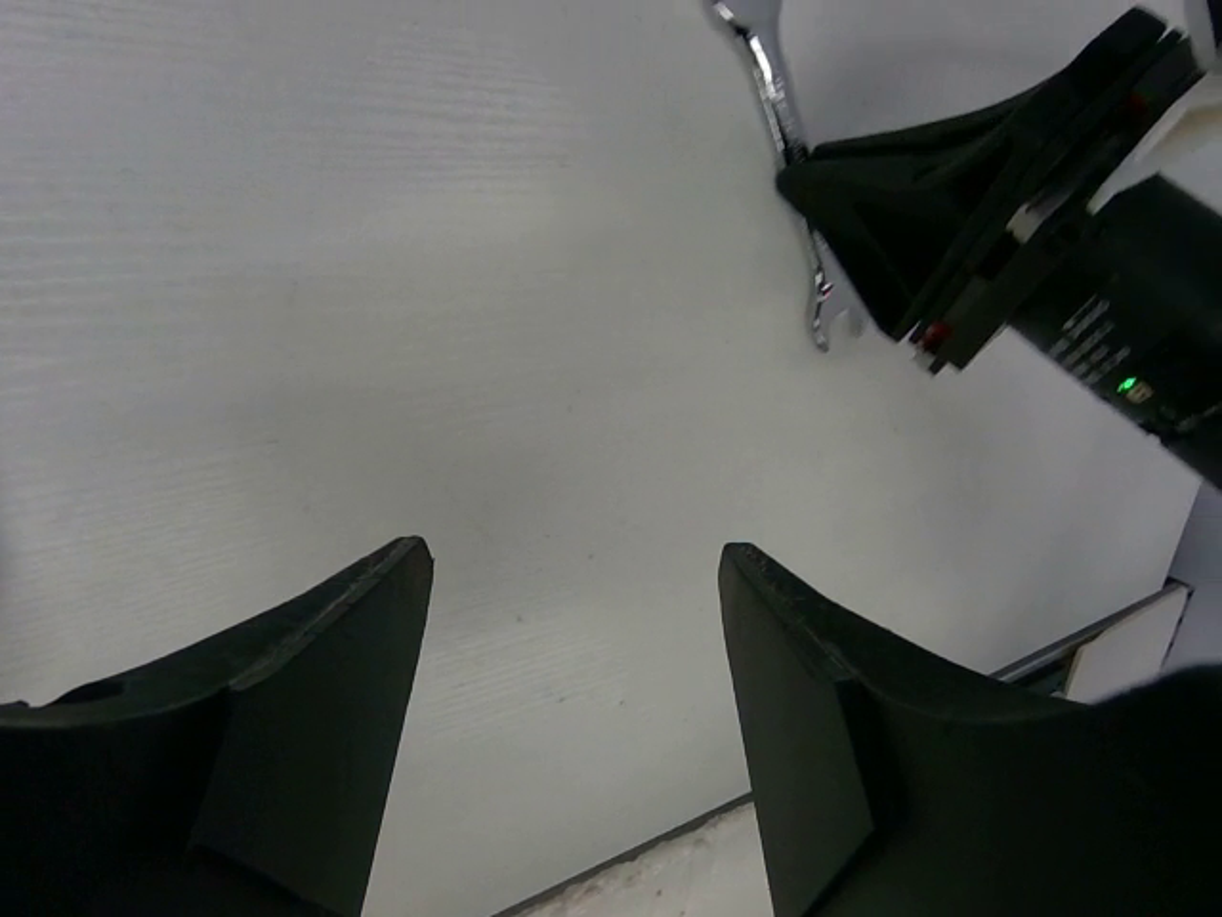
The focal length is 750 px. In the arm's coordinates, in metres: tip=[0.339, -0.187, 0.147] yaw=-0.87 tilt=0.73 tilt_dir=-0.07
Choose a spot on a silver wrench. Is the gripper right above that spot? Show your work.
Silver wrench: pixel (757, 37)
Going straight down, the gripper lands at: (387, 400)
Gap right in the picture ≈ 0.143 m
Gap up in the picture ≈ 0.117 m
Picture right, in the arm's axes = (cos(yaw), sin(yaw)) = (cos(-0.87), sin(-0.87)) = (0.645, -0.764)
Picture up, in the arm's axes = (-sin(yaw), cos(yaw)) = (0.764, 0.645)
Move = gap right · picture right + gap up · picture up = 0.143 · (0.645, -0.764) + 0.117 · (0.764, 0.645) = (0.182, -0.034) m
New position = tip + move = (0.339, -0.187) + (0.182, -0.034) = (0.521, -0.221) m
Length of the move = √(0.182² + (-0.034)²) = 0.185 m
Lined up (within 0.02 m)? 0.185 ≥ 0.02, so no
